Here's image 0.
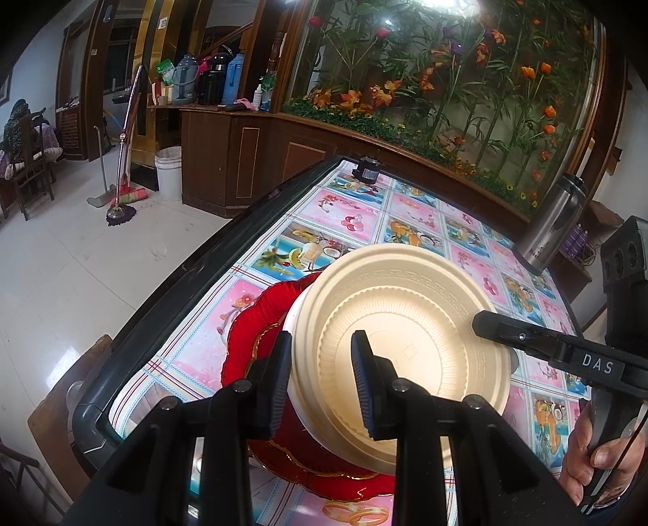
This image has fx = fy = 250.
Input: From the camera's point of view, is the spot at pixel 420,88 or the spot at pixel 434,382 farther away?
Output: the spot at pixel 420,88
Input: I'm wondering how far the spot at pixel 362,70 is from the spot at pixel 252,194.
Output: ~105.0 cm
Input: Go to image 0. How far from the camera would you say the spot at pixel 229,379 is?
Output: ~15.0 cm
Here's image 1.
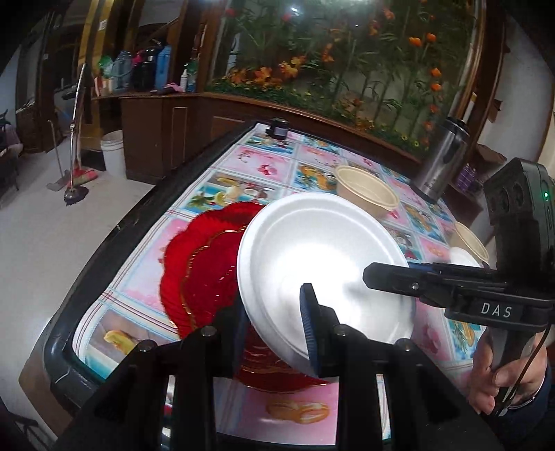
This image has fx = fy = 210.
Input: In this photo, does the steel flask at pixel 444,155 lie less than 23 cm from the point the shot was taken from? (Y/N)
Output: N
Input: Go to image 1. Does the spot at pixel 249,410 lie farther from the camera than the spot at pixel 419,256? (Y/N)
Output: N
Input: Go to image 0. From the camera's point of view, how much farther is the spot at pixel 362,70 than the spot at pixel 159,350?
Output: ~82.9 cm
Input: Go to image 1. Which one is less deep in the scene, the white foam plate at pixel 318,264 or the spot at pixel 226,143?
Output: the white foam plate at pixel 318,264
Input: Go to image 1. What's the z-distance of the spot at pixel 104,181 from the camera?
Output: ~136.0 cm
